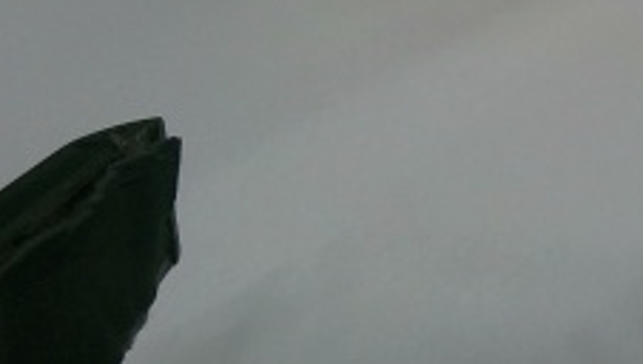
depth of pixel (573, 132)
Give it in cm. Answer in a sentence.

From the lens, pixel (573, 132) is about 19.6 centimeters away.

Depth estimate for pixel (499, 174), please. Give it in cm. Answer in a sentence.

The range from the camera to pixel (499, 174) is 18.6 centimeters.

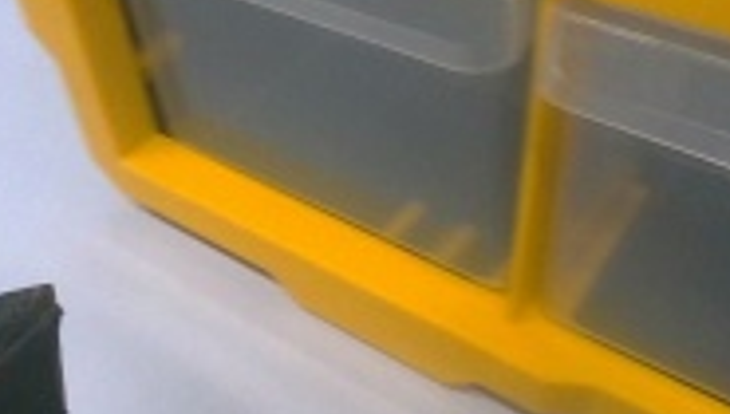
depth of pixel (392, 242)
Give it in cm. Answer in a sentence.

From the lens, pixel (392, 242) is about 21.2 centimeters away.

Depth estimate for pixel (242, 360), please. Give it in cm. Answer in a sentence.

The range from the camera to pixel (242, 360) is 21.9 centimeters.

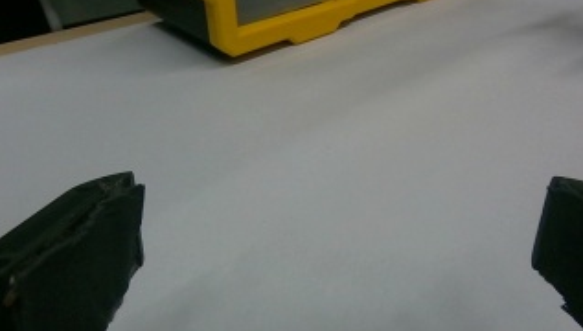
depth of pixel (536, 50)
Give it in cm. Answer in a sentence.

From the lens, pixel (536, 50) is about 34.5 centimeters away.

Depth estimate for pixel (434, 238), please. Give it in cm. Answer in a sentence.

The range from the camera to pixel (434, 238) is 17.8 centimeters.

